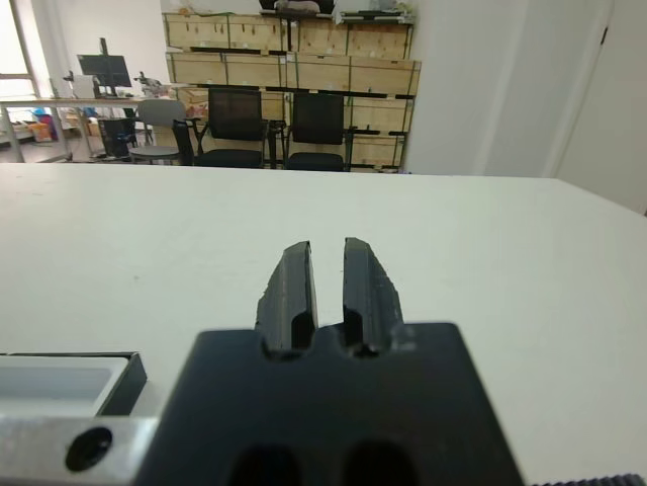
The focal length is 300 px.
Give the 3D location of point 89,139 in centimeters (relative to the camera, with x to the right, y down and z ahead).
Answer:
(-302.5, -149.1, 366.0)

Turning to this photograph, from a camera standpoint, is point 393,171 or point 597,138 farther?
point 393,171

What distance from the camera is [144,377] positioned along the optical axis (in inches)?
6.49

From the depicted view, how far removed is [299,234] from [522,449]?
282 mm

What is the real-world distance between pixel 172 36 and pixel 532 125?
3.196 meters

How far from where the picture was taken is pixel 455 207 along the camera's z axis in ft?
1.593

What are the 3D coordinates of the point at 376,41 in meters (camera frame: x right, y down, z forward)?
(0.367, -1.888, 2.579)

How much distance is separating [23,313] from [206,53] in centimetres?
334.2

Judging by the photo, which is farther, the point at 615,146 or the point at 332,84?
the point at 332,84

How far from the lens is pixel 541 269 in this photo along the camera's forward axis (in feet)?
1.022

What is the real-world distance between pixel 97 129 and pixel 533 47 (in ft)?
15.579

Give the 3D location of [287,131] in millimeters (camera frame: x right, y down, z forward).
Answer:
(-407, -1128, 2631)

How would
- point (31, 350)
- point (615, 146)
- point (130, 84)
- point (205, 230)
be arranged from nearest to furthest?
point (31, 350) < point (205, 230) < point (615, 146) < point (130, 84)

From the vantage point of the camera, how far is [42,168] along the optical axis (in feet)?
1.876

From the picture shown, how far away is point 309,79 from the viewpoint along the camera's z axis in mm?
2563

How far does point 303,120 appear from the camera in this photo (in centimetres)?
255.4

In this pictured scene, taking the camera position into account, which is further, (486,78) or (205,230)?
(486,78)

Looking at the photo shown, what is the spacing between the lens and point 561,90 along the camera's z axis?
2102mm

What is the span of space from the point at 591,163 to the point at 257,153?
2403 mm

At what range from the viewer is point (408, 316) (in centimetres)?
23.0

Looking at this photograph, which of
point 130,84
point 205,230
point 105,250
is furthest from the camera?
point 130,84

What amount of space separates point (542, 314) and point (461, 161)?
8.320ft

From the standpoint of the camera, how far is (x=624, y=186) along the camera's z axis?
5.742 ft
